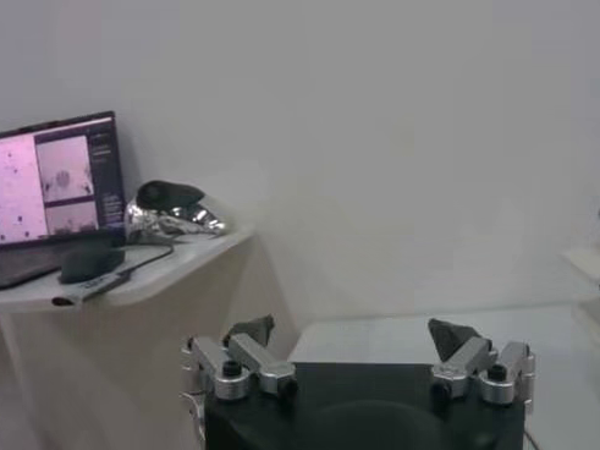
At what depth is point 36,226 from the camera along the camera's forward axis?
89.3cm

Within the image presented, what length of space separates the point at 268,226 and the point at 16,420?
789 mm

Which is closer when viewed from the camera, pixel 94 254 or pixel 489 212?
pixel 94 254

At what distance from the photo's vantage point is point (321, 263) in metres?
0.78

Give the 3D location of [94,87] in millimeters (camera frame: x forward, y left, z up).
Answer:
(857, 415, 279)

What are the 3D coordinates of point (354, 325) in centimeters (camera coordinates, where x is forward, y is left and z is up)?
(73.7, -10.3, -18.6)

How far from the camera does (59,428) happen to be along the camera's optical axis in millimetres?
1054

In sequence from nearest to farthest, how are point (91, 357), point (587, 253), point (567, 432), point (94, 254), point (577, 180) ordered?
1. point (587, 253)
2. point (567, 432)
3. point (94, 254)
4. point (577, 180)
5. point (91, 357)

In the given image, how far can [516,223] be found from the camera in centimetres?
65.9

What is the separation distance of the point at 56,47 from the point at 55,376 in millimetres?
751

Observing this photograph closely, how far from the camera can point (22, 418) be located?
3.288ft

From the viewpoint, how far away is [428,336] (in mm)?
643

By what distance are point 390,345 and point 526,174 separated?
1.199 feet

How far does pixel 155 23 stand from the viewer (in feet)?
2.60

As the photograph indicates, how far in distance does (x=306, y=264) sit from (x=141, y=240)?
308mm

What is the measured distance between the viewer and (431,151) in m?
0.68

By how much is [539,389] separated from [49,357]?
1059 mm

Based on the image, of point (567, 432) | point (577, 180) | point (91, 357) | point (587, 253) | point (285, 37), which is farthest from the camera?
point (91, 357)

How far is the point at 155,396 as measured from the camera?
94.7cm

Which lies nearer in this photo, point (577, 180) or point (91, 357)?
point (577, 180)

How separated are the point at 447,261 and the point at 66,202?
2.519 ft

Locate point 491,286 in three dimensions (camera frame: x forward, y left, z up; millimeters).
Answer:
(687, -343, -110)

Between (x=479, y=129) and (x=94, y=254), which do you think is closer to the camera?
(x=94, y=254)
